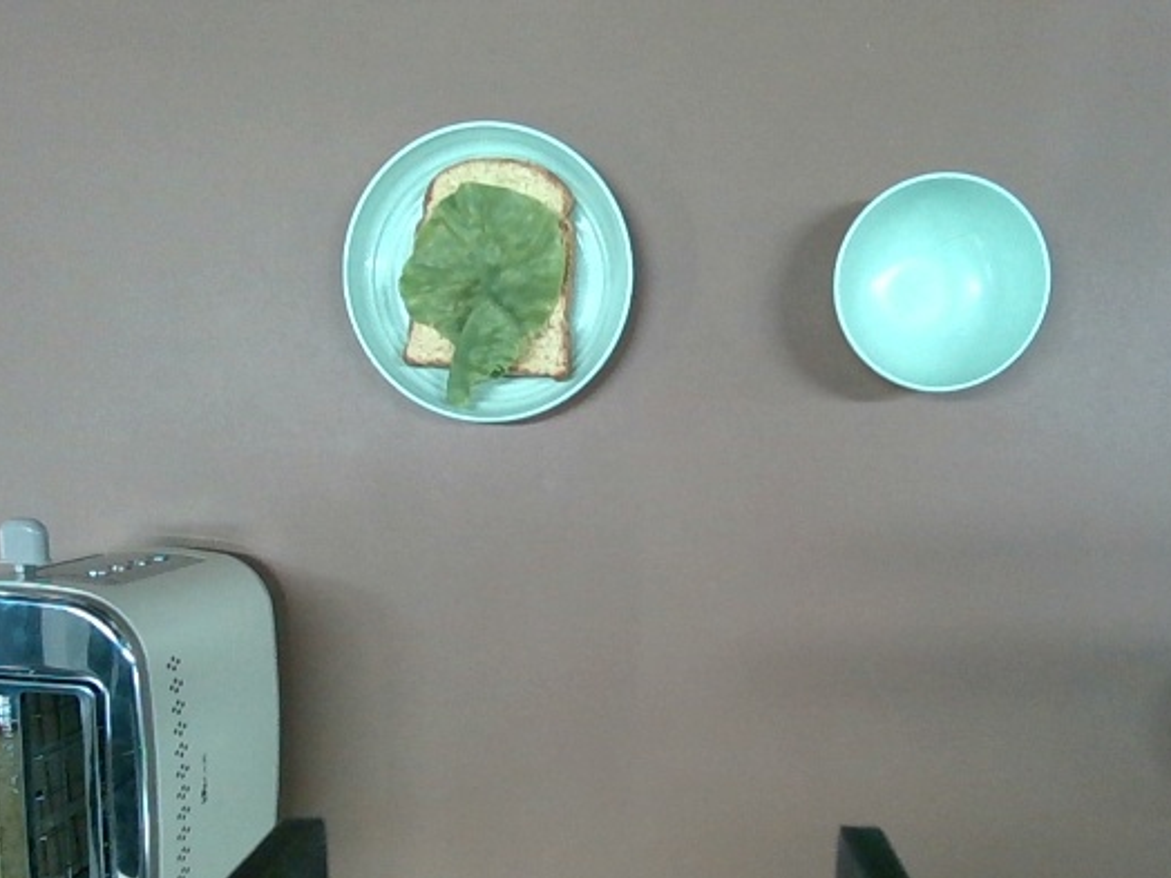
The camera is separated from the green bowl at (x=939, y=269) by 58.3 centimeters.
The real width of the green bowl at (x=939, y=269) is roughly 13.4 centimeters.
